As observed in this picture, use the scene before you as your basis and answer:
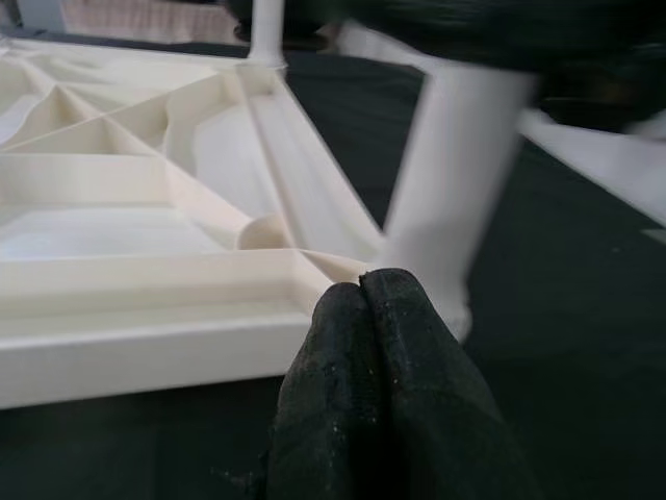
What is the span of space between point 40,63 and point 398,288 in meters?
0.520

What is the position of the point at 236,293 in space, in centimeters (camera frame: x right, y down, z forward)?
(-4.6, 1.9, 19.1)

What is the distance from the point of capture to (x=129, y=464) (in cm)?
15.2

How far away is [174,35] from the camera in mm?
1182

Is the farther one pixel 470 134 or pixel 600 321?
pixel 600 321

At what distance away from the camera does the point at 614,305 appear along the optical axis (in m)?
0.274

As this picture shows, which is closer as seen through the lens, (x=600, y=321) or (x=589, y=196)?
(x=600, y=321)

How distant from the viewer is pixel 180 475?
15.4cm

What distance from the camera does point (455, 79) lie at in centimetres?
13.2

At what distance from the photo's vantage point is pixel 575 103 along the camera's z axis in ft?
0.414

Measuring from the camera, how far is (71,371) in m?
0.158

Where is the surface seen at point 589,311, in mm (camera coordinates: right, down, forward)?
(154, 38, 264)

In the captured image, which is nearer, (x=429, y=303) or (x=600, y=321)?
(x=429, y=303)

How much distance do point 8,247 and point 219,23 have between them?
1164 mm

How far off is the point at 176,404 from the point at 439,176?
137 mm

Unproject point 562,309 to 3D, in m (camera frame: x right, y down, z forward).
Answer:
(0.136, 0.036, 0.261)

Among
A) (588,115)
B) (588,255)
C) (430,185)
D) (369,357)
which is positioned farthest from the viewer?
(588,255)

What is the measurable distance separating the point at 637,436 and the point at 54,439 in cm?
24.4

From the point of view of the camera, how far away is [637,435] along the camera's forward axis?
0.641 feet

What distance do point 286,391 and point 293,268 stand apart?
0.405 ft

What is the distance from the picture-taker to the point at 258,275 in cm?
19.0

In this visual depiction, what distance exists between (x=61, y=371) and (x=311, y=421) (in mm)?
141

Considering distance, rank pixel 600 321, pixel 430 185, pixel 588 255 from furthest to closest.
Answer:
pixel 588 255
pixel 600 321
pixel 430 185
